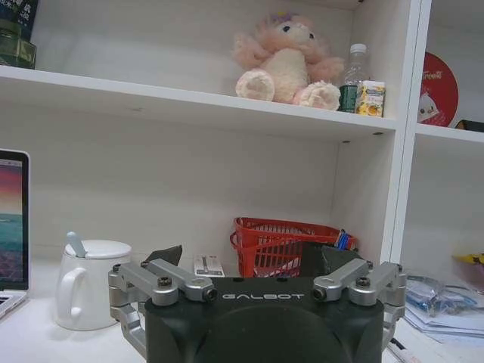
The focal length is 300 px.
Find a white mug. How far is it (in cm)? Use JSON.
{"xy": [81, 309], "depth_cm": 36.0}
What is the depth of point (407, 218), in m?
0.786
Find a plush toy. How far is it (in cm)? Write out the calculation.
Position in the image: (291, 68)
Endpoints: (234, 50), (342, 65)
Span in pixels = sqrt((342 - 234)^2 + (65 - 50)^2) = 109 px
Real span ≈ 23.2 cm
Depth = focal length * real span / span in pixels = 300 * 23.2 / 109 = 63.9 cm
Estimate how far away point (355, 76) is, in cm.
61.9
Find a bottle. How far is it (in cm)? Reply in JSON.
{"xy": [357, 73], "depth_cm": 61.9}
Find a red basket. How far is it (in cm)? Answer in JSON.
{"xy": [268, 245], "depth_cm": 56.1}
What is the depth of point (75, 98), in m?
0.560
